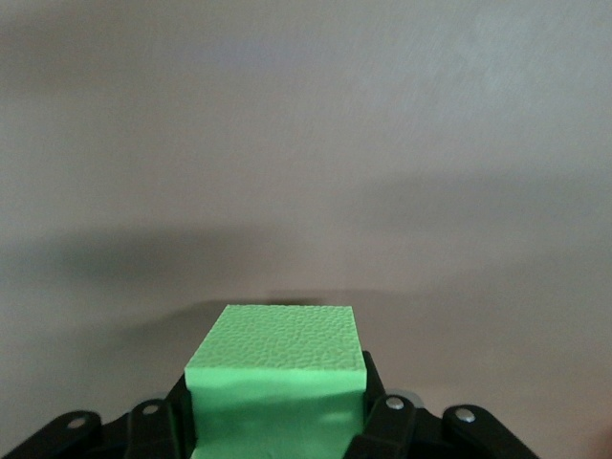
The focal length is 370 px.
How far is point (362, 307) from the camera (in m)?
0.221
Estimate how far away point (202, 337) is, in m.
0.218
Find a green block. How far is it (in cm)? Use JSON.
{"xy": [274, 377], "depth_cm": 11.8}
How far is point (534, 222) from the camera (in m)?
0.215
